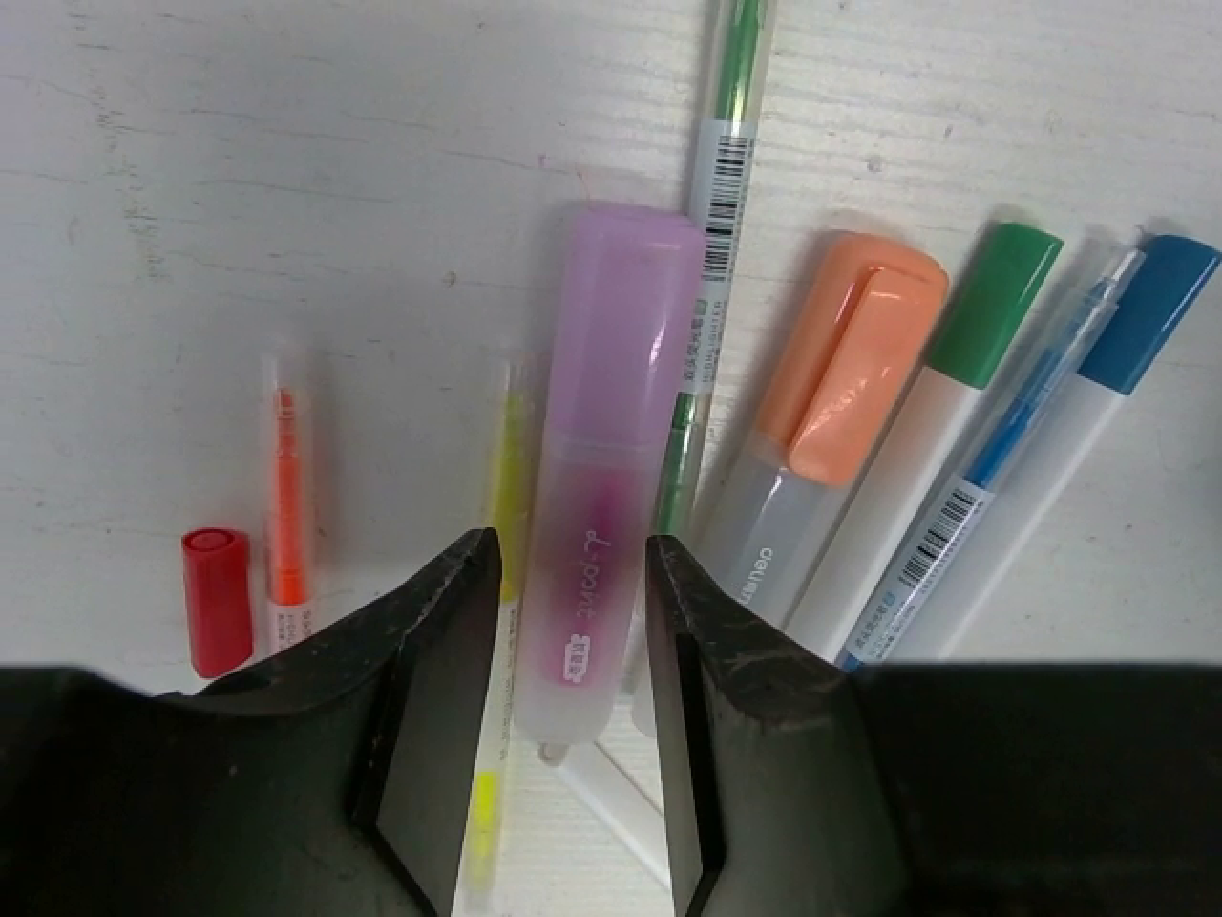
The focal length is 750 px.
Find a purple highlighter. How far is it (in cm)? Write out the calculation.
Position in the image: (608, 423)
Edge pixels: (540, 466), (657, 484)
Size in the image = sqrt((657 - 540)^2 + (484 - 466)^2) = 118 px
Actual size ≈ 2.3 cm
Distance from the camera = focal length * actual size / size in the image = 750 * 2.3 / 118 = 14.6 cm
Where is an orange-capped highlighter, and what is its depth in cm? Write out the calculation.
Position in the image: (841, 365)
Edge pixels: (763, 401), (870, 448)
Size in the image = sqrt((870 - 763)^2 + (448 - 401)^2) = 117 px
Actual size ≈ 2.2 cm
Distance from the camera = focal length * actual size / size in the image = 750 * 2.2 / 117 = 14.1 cm
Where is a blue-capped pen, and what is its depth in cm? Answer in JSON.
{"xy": [1127, 325], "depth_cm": 14.7}
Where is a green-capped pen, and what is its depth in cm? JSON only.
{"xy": [1003, 287], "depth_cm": 14.3}
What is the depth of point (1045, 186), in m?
0.143
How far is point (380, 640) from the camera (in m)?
0.090
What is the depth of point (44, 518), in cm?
15.4
